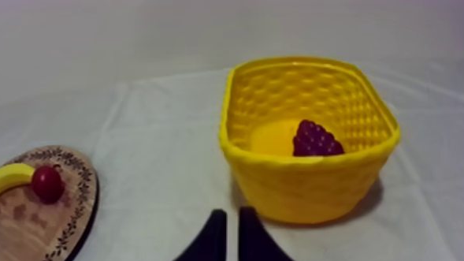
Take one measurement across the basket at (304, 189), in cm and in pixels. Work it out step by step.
Actual size ~ 16.5 cm
Edges: (219, 135), (396, 145)
Apparent size = sqrt((396 - 219)**2 + (145 - 135)**2) = 177 px
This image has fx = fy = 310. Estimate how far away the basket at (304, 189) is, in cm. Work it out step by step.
Distance = focal length * actual size / apparent size = 310 * 16.5 / 177 = 28.9 cm
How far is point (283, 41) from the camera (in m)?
0.62
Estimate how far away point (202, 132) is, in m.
0.47
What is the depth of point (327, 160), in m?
0.25
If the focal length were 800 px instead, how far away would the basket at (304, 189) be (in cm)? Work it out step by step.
Distance = focal length * actual size / apparent size = 800 * 16.5 / 177 = 74.6 cm
